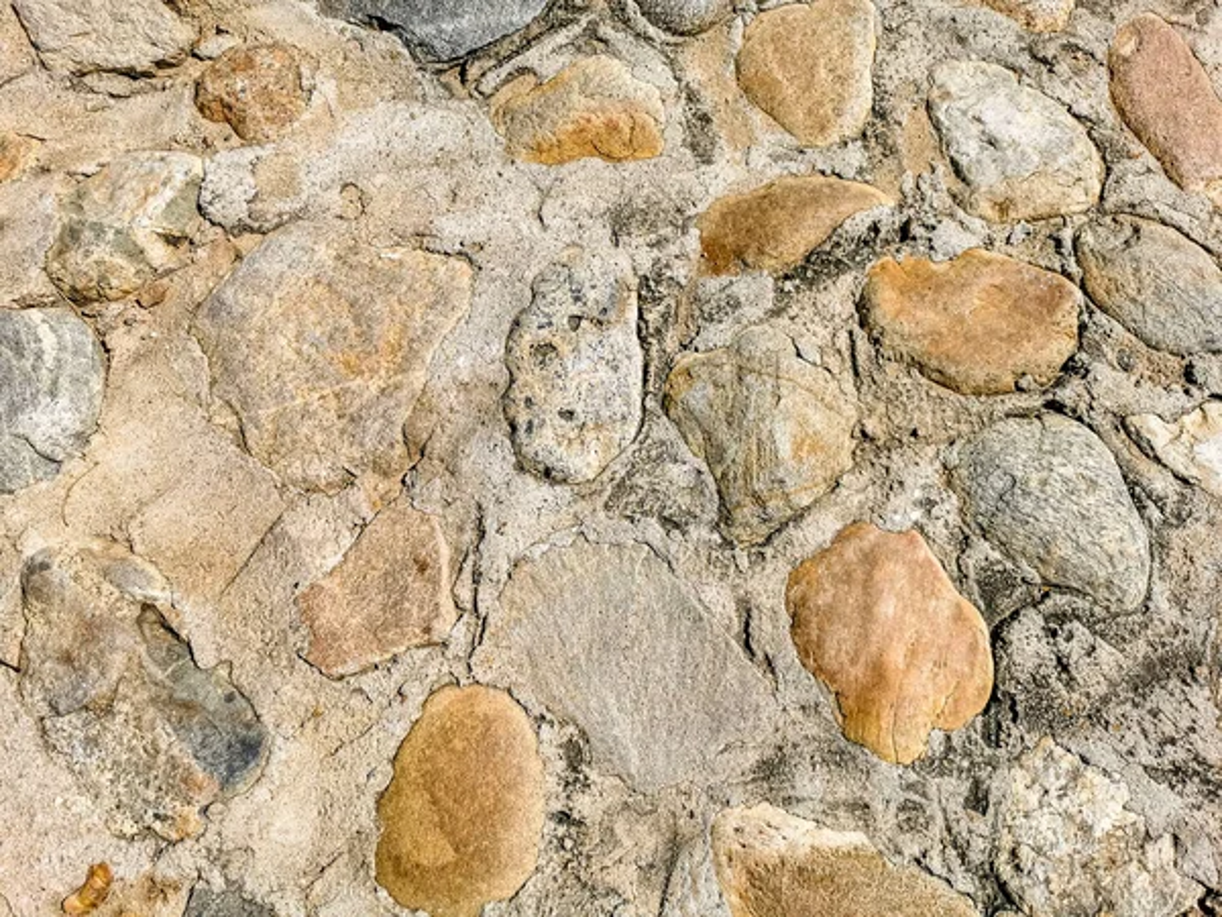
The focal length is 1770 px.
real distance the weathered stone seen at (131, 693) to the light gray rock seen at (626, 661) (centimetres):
31.1
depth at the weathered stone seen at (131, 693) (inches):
43.7
